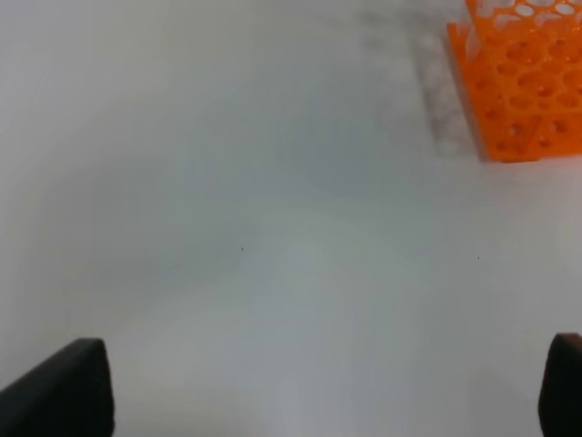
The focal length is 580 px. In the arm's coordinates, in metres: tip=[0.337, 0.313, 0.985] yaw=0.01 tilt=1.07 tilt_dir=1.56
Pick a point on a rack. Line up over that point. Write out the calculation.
Rack: at (539, 91)
Spot straight below the gripper: below the image
Error right in the image ≈ 0.190 m
Error up in the image ≈ 0.332 m
Image right, in the arm's axes = (cos(yaw), sin(yaw)) = (cos(0.01), sin(0.01)) = (1.000, 0.010)
Image up, in the arm's axes = (-sin(yaw), cos(yaw)) = (-0.010, 1.000)
Move = error right · image right + error up · image up = 0.190 · (1.000, 0.010) + 0.332 · (-0.010, 1.000) = (0.187, 0.334) m
Target = tip + move = (0.337, 0.313) + (0.187, 0.334) = (0.524, 0.647) m
Distance to move = √(0.187² + 0.334²) = 0.383 m
Lined up already (within 0.02 m)? 0.383 ≥ 0.02, so no
